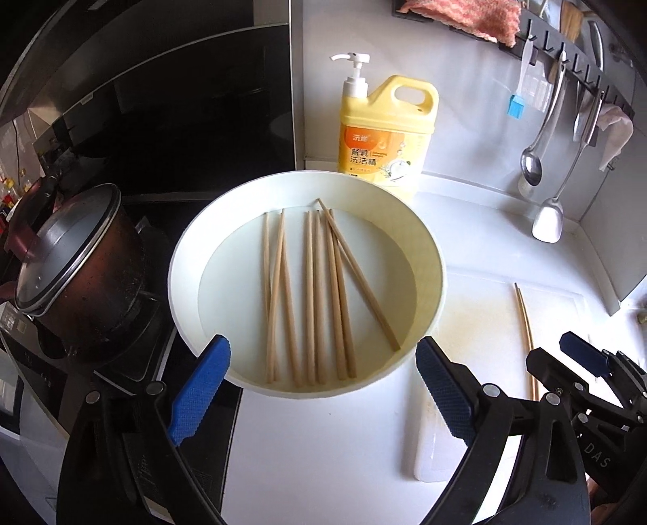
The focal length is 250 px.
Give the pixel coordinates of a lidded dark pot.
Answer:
(77, 266)

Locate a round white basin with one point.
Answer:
(429, 251)

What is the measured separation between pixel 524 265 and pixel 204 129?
1.952ft

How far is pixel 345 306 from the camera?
0.262 metres

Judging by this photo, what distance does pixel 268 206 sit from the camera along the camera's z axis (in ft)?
1.147

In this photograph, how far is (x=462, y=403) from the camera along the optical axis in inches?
2.51

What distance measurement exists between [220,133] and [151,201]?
0.249 m

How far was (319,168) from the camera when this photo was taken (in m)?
0.444

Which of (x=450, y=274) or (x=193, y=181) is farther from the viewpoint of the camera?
(x=193, y=181)

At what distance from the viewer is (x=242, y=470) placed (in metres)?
0.176

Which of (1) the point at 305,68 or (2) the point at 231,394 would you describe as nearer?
(2) the point at 231,394

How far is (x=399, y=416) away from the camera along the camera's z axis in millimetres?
214

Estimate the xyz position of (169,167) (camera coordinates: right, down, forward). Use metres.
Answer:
(-0.298, -0.198, 0.380)

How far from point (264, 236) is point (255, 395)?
0.655ft

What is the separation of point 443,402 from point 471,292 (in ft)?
0.876

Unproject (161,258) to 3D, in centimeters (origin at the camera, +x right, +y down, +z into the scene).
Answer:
(-21.6, -1.6, 27.8)

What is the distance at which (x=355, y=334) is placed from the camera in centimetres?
24.7

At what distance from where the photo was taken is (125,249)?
196mm

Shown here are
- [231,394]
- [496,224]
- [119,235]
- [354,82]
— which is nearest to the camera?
[119,235]
